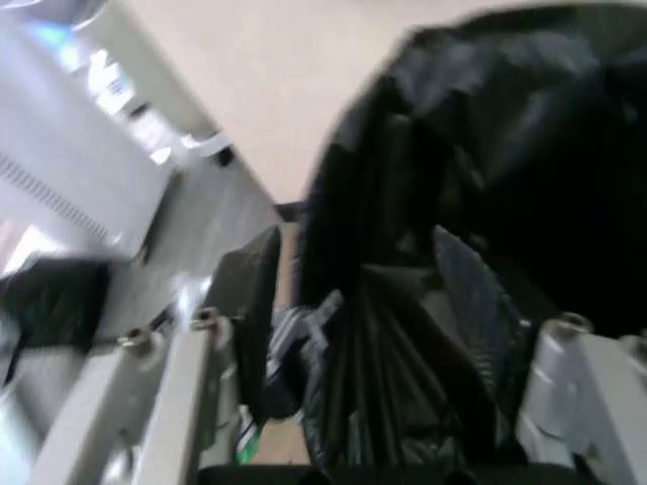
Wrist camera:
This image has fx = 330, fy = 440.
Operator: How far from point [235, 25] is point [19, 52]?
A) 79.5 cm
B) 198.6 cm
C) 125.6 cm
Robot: A) 79.5 cm
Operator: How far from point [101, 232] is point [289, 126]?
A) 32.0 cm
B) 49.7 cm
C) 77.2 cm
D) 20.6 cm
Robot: C) 77.2 cm
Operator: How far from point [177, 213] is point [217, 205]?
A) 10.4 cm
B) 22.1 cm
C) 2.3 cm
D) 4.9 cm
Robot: B) 22.1 cm
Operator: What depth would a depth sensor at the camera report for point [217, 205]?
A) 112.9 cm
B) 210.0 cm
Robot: A) 112.9 cm
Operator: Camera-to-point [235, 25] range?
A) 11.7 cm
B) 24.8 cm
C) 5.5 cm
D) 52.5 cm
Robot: D) 52.5 cm
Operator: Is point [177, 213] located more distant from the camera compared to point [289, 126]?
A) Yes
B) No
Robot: A) Yes
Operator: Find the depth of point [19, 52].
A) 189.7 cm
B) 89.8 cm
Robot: B) 89.8 cm
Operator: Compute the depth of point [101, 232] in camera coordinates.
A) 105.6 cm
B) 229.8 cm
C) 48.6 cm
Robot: A) 105.6 cm
